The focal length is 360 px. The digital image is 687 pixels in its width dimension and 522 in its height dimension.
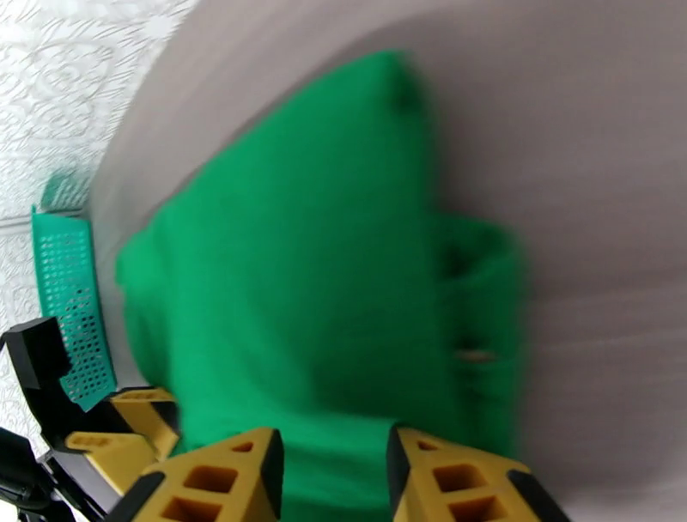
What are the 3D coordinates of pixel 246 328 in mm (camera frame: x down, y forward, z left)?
(23, 125, 34)

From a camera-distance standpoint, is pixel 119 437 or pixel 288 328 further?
pixel 119 437

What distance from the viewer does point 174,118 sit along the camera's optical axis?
0.18m

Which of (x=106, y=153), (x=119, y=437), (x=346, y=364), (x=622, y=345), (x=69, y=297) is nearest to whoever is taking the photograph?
(x=622, y=345)

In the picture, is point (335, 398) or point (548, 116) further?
point (335, 398)

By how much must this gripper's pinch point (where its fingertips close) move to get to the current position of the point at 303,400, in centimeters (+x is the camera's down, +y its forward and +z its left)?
(-0.5, 1.8, 1.5)

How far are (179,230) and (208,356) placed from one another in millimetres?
63

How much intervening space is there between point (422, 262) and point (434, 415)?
0.04 meters

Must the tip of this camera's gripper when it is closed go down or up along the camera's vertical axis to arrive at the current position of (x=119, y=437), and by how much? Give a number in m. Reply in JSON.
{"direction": "down", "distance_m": 0.045}

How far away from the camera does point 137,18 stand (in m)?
0.18

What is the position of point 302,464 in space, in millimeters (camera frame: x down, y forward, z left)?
(71, 112, 14)

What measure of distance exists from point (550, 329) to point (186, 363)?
0.546 feet

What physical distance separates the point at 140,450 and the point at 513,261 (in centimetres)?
18.9

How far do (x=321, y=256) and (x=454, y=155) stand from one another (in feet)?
0.15

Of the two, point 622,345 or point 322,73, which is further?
point 322,73

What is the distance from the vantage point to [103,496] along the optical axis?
0.428ft

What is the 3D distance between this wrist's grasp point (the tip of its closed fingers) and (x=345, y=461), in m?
0.02

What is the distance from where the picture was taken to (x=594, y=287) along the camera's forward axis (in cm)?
6.2

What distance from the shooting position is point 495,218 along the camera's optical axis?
7.6cm

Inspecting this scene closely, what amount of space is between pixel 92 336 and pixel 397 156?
0.55 m

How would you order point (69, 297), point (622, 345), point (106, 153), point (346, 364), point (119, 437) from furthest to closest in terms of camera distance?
1. point (69, 297)
2. point (106, 153)
3. point (119, 437)
4. point (346, 364)
5. point (622, 345)

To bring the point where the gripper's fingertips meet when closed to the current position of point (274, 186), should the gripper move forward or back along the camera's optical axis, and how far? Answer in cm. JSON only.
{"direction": "forward", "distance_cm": 1.9}

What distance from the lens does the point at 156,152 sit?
20.9 cm

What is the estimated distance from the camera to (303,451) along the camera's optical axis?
111 mm

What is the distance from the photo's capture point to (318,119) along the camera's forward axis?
0.10 metres

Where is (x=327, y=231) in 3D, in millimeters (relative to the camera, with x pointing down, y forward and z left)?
(-9, 98, 4)

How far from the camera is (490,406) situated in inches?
3.07
